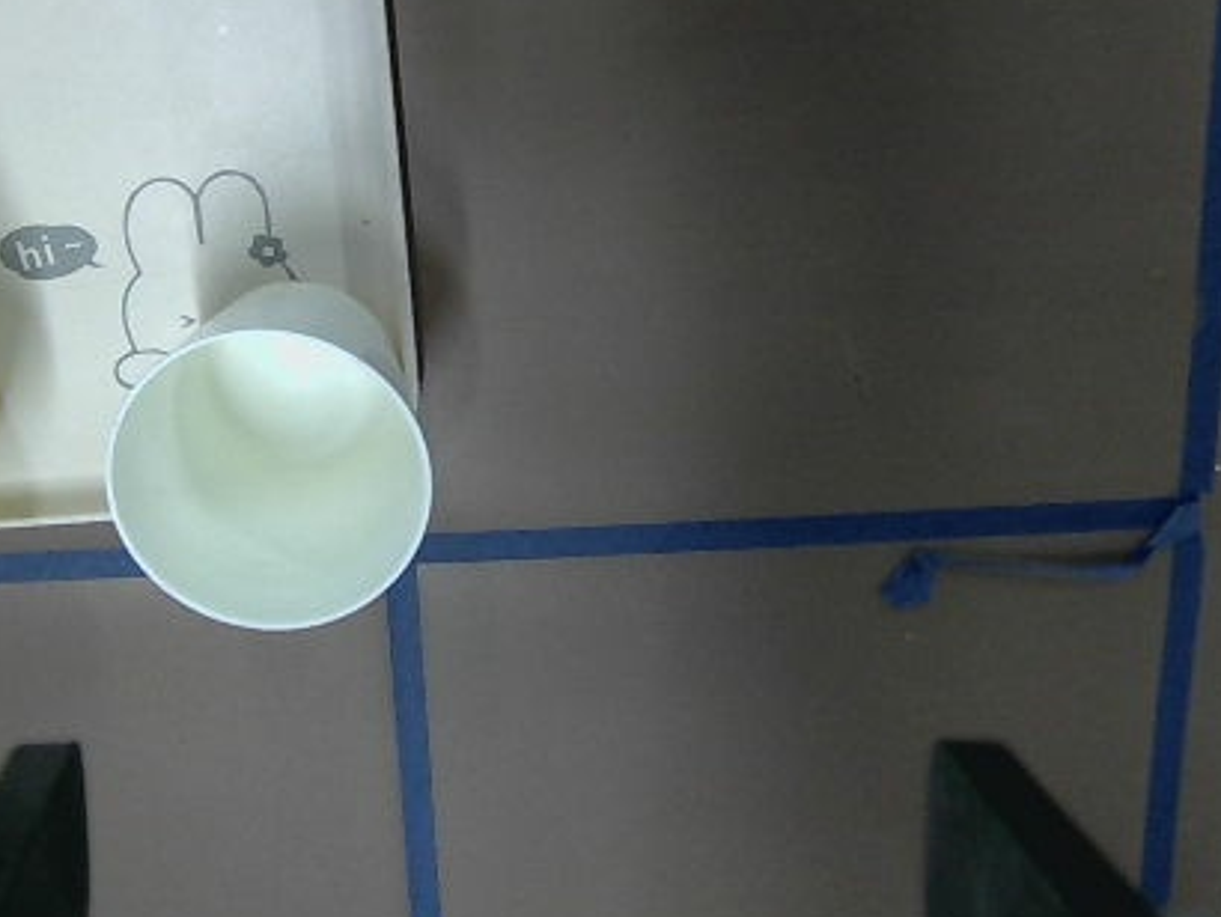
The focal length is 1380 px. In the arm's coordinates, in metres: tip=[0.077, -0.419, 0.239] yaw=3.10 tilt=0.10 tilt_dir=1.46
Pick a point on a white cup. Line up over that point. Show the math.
White cup: at (269, 462)
Going straight down, the gripper lands at: (466, 291)
Gap right in the image ~ -0.059 m
Gap up in the image ~ -0.049 m
Image right, in the arm's axes = (cos(yaw), sin(yaw)) = (cos(3.10), sin(3.10)) = (-0.999, 0.042)
Image up, in the arm's axes = (-sin(yaw), cos(yaw)) = (-0.042, -0.999)
Move = gap right * image right + gap up * image up = -0.059 * (-0.999, 0.042) + (-0.049) * (-0.042, -0.999) = (0.061, 0.046) m
Goal = tip + move = (0.077, -0.419) + (0.061, 0.046) = (0.138, -0.373) m
Distance to move = sqrt(0.061**2 + 0.046**2) = 0.076 m
Lined up to begin with (within 0.02 m)? 0.076 >= 0.02, so no
